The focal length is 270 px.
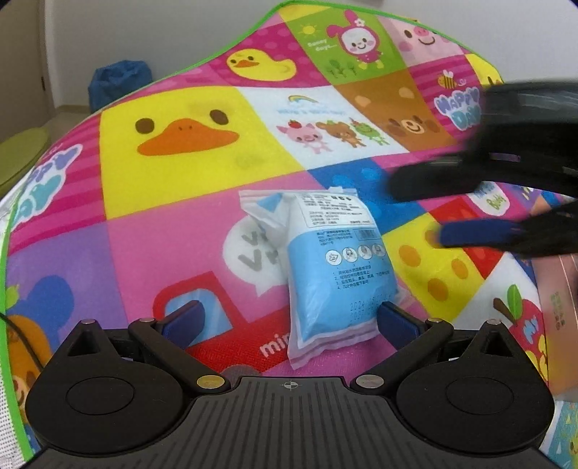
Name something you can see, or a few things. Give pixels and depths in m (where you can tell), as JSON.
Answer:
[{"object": "green stool", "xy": [22, 152]}, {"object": "pinkish cardboard box", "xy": [556, 310]}, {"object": "blue bag", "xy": [119, 83], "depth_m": 0.878}, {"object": "colourful play mat", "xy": [173, 231], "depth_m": 0.190}]

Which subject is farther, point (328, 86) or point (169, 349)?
point (328, 86)

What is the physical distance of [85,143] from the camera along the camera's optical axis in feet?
0.680

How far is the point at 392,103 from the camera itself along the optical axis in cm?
45.6

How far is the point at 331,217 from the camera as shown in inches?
5.99

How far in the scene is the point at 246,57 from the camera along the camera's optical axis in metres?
0.428

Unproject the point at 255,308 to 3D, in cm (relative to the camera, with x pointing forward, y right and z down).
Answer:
(16.5, -2.2, 4.5)

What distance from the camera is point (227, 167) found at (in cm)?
24.7

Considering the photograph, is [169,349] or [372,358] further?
[372,358]

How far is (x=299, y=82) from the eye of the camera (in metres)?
0.425

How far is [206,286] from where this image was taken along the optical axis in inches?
6.64

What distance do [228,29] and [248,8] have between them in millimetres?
134

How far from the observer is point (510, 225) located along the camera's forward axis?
0.121 meters

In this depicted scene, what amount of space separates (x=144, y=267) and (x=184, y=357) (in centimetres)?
11.7

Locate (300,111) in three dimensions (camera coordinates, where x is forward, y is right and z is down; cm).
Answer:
(35.5, 1.3, -17.9)

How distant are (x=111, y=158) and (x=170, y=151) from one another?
0.061 metres

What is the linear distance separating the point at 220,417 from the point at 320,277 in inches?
3.60

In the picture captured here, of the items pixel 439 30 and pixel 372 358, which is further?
pixel 439 30
